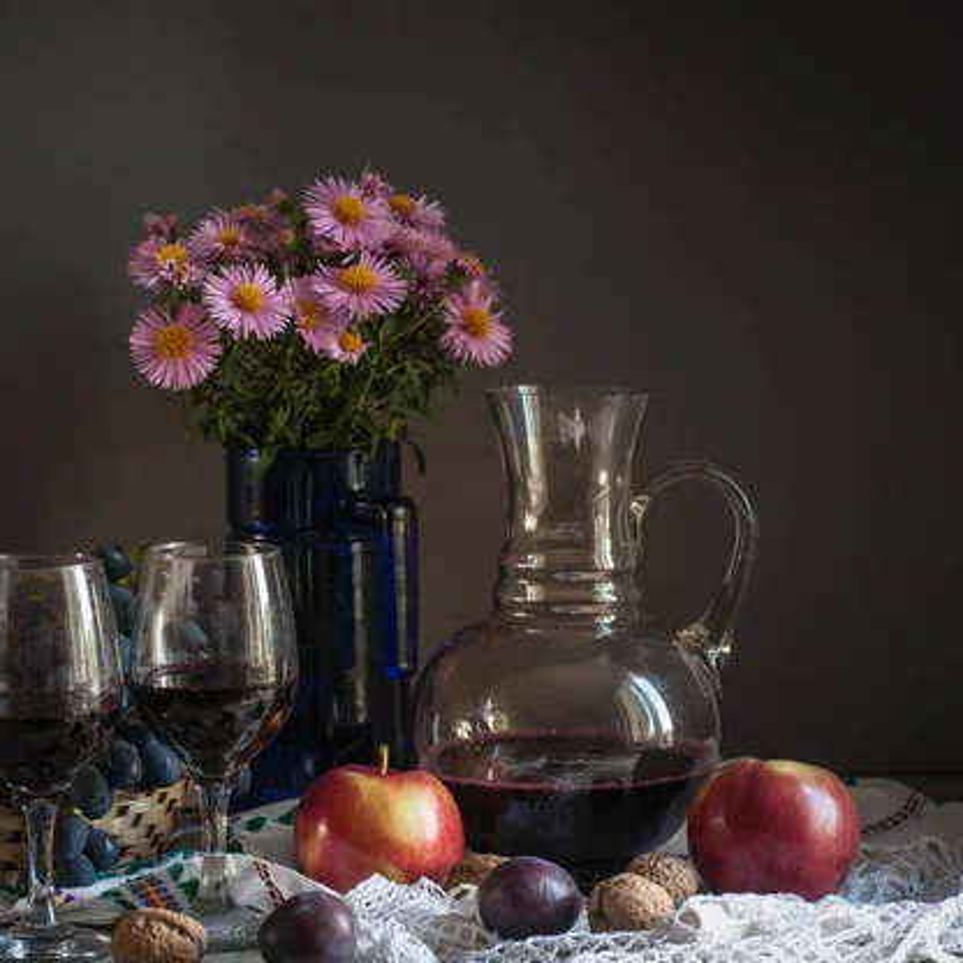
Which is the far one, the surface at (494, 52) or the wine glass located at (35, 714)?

The surface at (494, 52)

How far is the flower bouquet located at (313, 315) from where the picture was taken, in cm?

Approximately 144.2 centimeters

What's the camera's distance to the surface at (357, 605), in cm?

Approximately 146.5 centimeters

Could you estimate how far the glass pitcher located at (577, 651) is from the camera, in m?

Approximately 1.350 meters

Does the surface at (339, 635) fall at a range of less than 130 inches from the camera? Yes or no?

Yes

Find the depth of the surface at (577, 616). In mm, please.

Approximately 1362 millimeters

